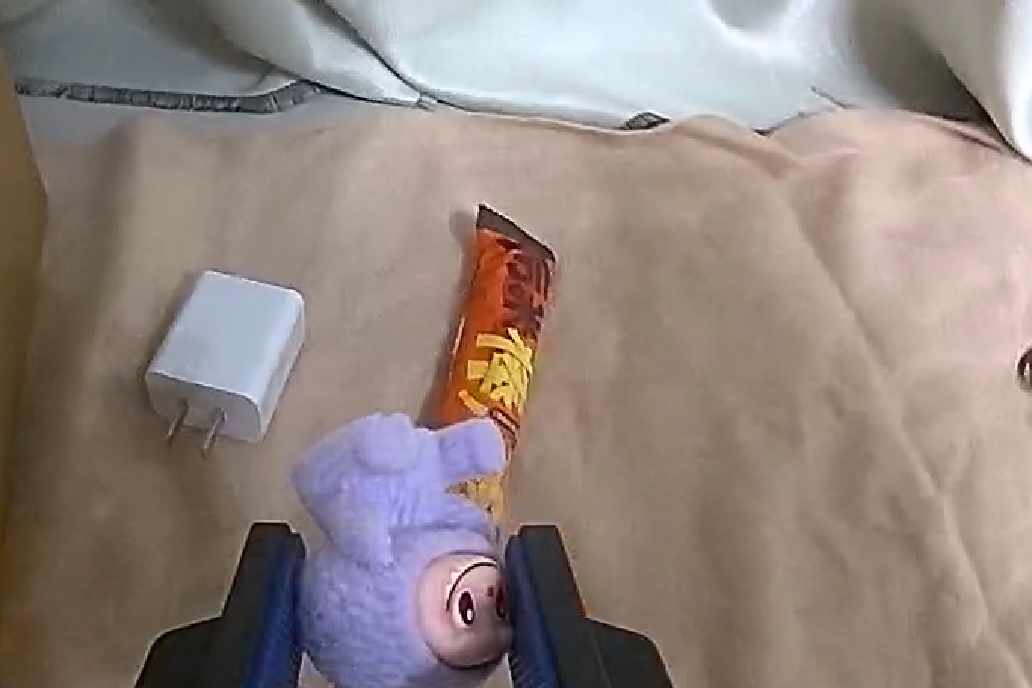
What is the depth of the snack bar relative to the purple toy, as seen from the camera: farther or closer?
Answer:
Farther.
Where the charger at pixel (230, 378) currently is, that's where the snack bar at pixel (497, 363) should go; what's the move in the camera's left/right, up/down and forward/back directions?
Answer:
7.7 cm left / 0.3 cm down / 1.7 cm back.
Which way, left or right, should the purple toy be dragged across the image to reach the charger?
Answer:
Left.
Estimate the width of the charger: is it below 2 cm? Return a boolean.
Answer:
False
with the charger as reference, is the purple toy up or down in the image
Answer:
Down.
